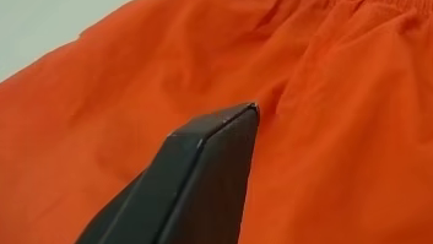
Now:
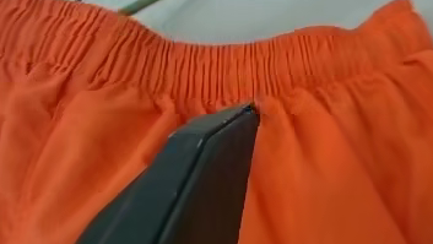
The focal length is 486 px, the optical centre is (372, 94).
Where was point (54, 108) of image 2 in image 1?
moved
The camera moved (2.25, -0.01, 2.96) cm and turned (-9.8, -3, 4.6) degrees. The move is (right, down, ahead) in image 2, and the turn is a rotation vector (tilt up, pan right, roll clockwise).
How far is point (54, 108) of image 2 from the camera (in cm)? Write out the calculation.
Same point in image 1: it moved, so can't triangulate
Estimated depth ~ 16.9 cm
